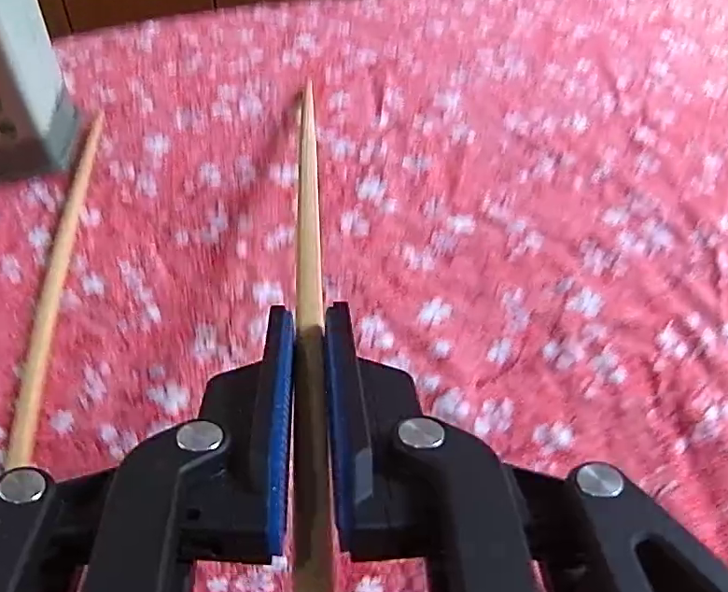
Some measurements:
Q: What is the Euclidean distance between the surface at column 330, row 48 and the surface at column 146, row 505? A rough figure will do.
A: Best guess: 0.29 m.
Q: dist the surface at column 477, row 132 to the surface at column 507, row 215? A rough figure will do.
A: 0.05 m or so.
Q: Could you tell me how far apart the surface at column 271, row 415 and the surface at column 352, row 272 really are? A rough figure will do.
A: I'd say 0.12 m.
Q: Depth reading at the surface at column 403, row 124? A rough figure will do.
A: It's roughly 0.26 m from the lens.
Q: How far is the surface at column 477, row 132 from where the picture was taken? A rough figure will do.
A: About 0.26 m.
Q: So how far away from us is the surface at column 507, row 215 in this picture? A rough figure will do.
A: About 0.23 m from the camera.
Q: What is the distance between the camera and the surface at column 146, row 505? A rough figure will do.
A: Close to 0.07 m.
